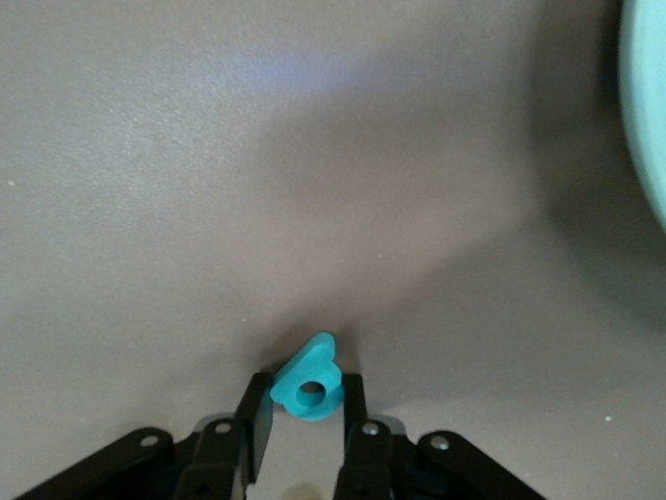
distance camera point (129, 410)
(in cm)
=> Around 16.6cm.
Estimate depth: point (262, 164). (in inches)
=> Around 5.3in.
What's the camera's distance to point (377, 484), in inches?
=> Around 3.5in.
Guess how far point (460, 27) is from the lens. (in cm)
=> Around 11.8cm.
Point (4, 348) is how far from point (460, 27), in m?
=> Around 0.203m.
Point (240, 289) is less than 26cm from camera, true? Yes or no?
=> Yes.
